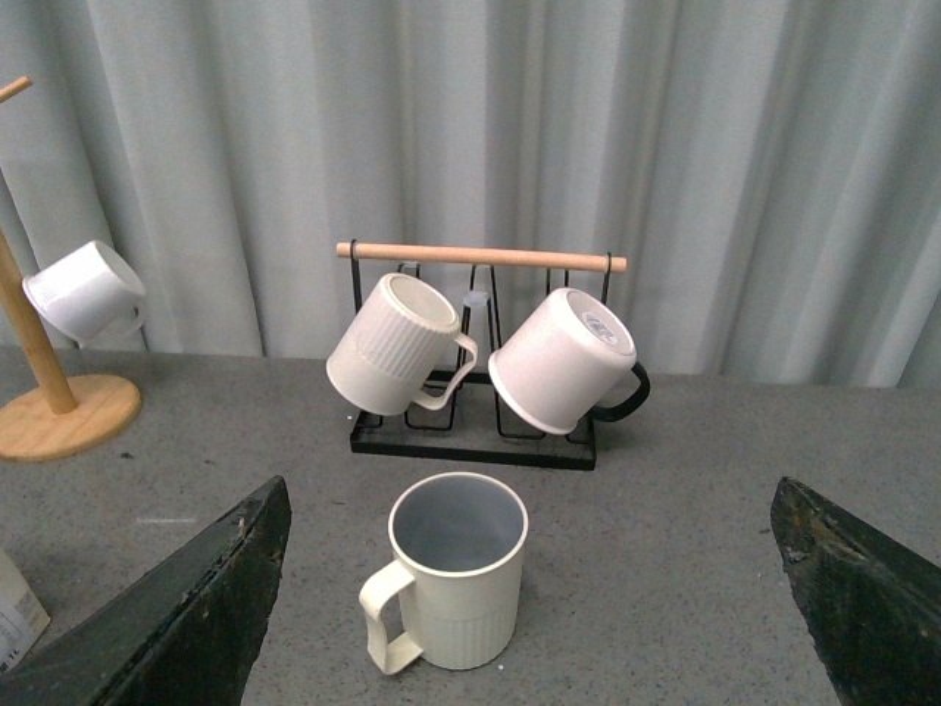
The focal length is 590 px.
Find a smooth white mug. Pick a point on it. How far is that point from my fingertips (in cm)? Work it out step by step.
Where the fingertips would meet: at (517, 491), depth: about 10.0 cm
Smooth white mug: at (569, 352), depth: about 43.6 cm
Ahead = object depth - fingertip depth = 43.6 - 10.0 = 33.6 cm
Right of the fingertips: about 6.5 cm
Down from the fingertips: about -2.8 cm
Straight-line distance = sqrt(ahead^2 + right^2 + down^2) = sqrt(33.6^2 + 6.5^2 + (-2.8)^2) = 34.3 cm
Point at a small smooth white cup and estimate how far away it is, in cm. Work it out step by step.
Location: (459, 525)
Edge pixels: (430, 662), (455, 472)
Apparent span = sqrt((455 - 430)^2 + (662 - 472)^2) = 192 px
Physical span: about 11.8 cm
Depth = focal length * physical span / apparent span = 590 * 11.8 / 192 = 36.3 cm
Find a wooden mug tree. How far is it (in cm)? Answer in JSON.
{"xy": [66, 415], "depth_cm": 57.3}
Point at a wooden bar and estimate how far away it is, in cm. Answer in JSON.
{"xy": [368, 250], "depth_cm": 51.4}
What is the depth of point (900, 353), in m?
0.64
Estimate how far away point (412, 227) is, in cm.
63.1
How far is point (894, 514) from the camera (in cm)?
48.5
